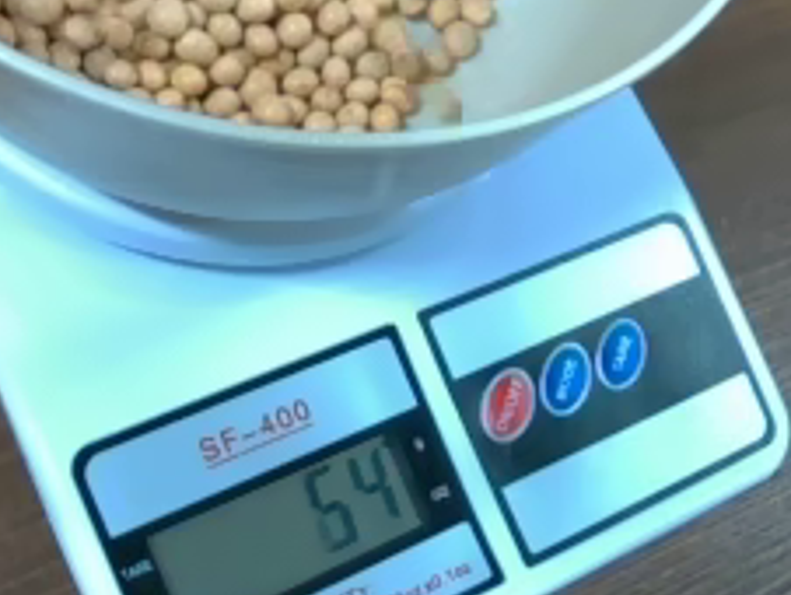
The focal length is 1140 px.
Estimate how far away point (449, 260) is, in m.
0.23
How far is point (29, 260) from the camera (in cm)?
21.1
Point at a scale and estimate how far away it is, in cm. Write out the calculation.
Position in the image: (362, 418)
Edges: (2, 399), (650, 124)
Span in the image = sqrt((650 - 2)^2 + (399 - 124)^2) = 704 px
Real span ≈ 14.9 cm
Distance from the camera = focal length * real span / span in the image = 1140 * 14.9 / 704 = 24.1 cm
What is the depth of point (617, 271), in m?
0.24
